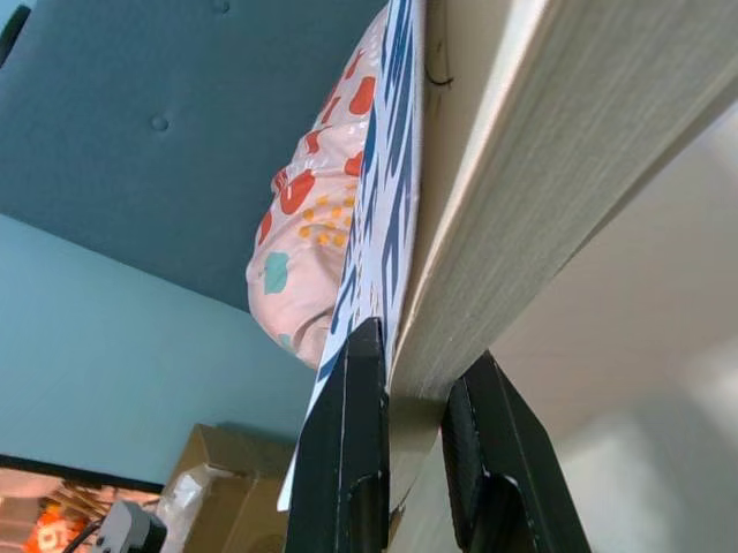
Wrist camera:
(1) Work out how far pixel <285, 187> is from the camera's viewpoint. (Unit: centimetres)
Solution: 63.8 cm
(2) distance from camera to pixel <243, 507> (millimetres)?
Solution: 821 mm
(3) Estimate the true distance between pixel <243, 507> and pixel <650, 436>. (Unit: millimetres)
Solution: 776 mm
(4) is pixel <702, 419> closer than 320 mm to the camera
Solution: yes
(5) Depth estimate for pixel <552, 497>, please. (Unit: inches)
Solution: 2.5 in
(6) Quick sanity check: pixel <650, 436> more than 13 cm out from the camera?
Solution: yes
